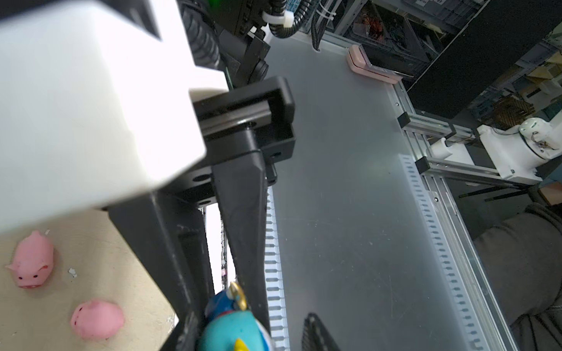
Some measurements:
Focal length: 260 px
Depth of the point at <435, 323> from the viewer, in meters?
0.453 meters.
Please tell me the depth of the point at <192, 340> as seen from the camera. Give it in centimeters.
8.2 centimeters.
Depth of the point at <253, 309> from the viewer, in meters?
0.103 meters.
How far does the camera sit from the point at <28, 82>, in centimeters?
2.7 centimeters.
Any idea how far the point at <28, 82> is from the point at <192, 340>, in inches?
3.2 inches.
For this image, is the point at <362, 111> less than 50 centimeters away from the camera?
No.
